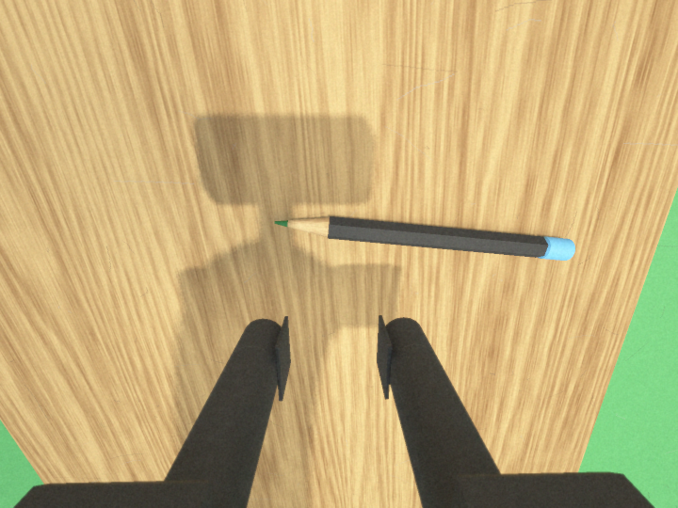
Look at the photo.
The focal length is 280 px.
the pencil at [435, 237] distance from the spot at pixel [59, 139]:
164 millimeters.
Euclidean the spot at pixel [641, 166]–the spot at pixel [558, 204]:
37 millimeters.
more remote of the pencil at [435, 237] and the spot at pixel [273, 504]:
The spot at pixel [273, 504].
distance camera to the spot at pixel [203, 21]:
104 millimeters.
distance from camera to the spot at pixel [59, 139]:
117 millimeters.
